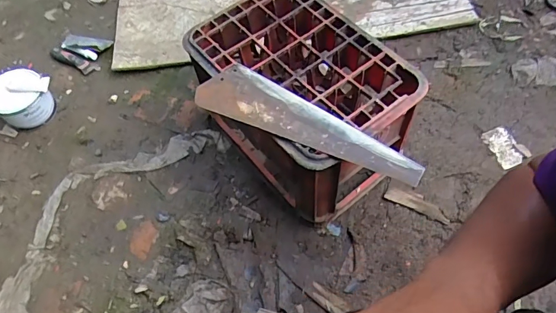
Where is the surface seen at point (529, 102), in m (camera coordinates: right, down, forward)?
(0.510, -0.109, 0.821)

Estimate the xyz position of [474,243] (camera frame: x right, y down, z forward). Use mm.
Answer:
(161, 71, 333)

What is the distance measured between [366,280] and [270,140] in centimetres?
31.9

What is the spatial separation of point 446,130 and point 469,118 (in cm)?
5.4

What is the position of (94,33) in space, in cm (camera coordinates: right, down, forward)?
(-42.7, -28.6, 98.2)

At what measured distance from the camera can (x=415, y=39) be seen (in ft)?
2.99

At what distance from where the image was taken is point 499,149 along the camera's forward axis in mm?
800

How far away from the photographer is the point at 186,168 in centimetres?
88.8

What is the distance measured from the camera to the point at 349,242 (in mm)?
793

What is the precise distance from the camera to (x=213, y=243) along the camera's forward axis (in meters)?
0.82

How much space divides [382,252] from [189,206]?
1.296 feet

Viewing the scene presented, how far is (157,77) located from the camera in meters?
0.96

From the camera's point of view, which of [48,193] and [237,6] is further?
[48,193]

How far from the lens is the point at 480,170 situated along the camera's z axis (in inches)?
31.21

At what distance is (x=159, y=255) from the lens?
815mm

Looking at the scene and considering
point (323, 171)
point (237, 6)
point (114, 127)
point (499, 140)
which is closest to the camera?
point (323, 171)

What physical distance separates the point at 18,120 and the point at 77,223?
0.822ft

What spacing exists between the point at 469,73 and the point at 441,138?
0.16 meters

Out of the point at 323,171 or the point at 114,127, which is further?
the point at 114,127

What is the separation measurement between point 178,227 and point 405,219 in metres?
0.45

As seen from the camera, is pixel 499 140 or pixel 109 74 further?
pixel 109 74

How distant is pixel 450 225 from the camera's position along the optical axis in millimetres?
764

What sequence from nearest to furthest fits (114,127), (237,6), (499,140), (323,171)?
(323,171) < (237,6) < (499,140) < (114,127)
